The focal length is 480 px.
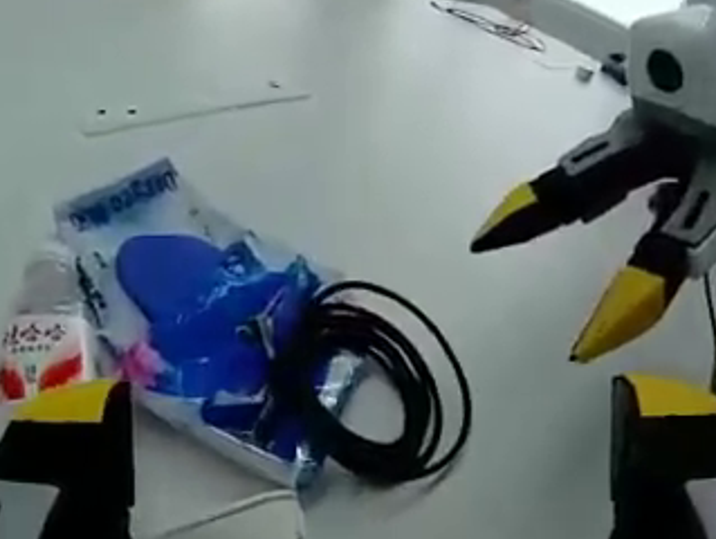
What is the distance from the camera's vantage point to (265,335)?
0.240 m

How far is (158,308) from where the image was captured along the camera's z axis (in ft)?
0.880

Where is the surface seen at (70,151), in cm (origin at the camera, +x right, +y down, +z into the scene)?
(-25.9, -9.3, 35.9)

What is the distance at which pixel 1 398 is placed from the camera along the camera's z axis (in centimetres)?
15.7

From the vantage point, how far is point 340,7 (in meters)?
1.001

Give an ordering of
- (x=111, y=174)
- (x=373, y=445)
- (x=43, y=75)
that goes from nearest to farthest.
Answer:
(x=373, y=445)
(x=111, y=174)
(x=43, y=75)

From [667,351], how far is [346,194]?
34.8 centimetres

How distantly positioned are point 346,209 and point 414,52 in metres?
0.589

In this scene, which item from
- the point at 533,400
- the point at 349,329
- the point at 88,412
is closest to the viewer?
the point at 88,412

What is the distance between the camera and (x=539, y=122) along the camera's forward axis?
754mm

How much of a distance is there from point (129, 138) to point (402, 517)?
0.386 m

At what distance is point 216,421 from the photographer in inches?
7.85

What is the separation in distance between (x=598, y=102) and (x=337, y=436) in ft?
3.772

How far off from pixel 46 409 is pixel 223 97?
0.485 m

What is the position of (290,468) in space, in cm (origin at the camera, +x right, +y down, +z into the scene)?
(-3.1, 9.3, 20.5)

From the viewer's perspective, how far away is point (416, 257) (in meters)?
0.395

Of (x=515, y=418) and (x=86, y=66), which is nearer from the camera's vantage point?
(x=515, y=418)

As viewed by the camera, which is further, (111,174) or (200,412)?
(111,174)

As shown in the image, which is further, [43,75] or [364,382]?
[43,75]

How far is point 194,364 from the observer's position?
0.747 feet

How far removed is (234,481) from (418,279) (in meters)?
0.215

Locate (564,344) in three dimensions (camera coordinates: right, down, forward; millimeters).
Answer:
(166, 67, 359)

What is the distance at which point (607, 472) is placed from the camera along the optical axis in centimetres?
27.2
